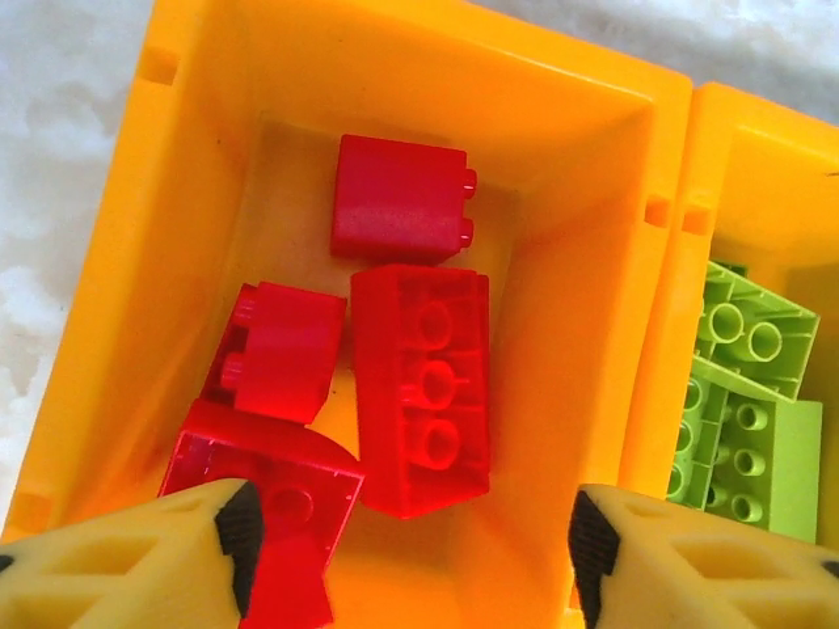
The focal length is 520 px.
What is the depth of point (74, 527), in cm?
7.2
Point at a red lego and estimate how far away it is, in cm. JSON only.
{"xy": [403, 193], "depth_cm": 15.4}
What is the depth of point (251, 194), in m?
0.173
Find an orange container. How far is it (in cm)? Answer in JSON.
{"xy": [249, 88], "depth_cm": 15.2}
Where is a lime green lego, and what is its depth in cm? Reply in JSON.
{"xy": [755, 337], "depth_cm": 17.5}
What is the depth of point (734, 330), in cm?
16.8
